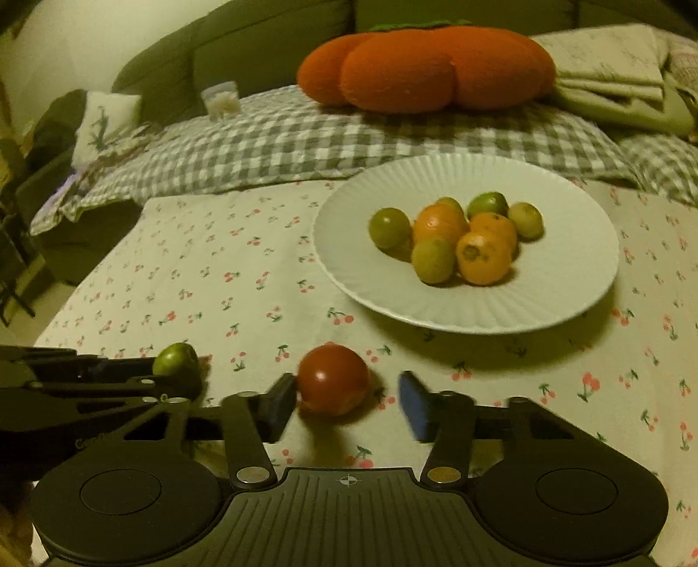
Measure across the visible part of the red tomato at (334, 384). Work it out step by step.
True span ~ 3.6 cm
Endpoints: (334, 343), (334, 417)
Span in the image = 417 - 343 = 74 px
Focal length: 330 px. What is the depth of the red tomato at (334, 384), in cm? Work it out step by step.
Depth = focal length * true span / span in the image = 330 * 3.6 / 74 = 16.1 cm
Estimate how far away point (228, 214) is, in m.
0.35
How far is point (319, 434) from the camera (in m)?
0.15
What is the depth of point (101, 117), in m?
0.82
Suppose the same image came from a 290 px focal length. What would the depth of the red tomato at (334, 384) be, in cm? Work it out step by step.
Depth = focal length * true span / span in the image = 290 * 3.6 / 74 = 14.1 cm
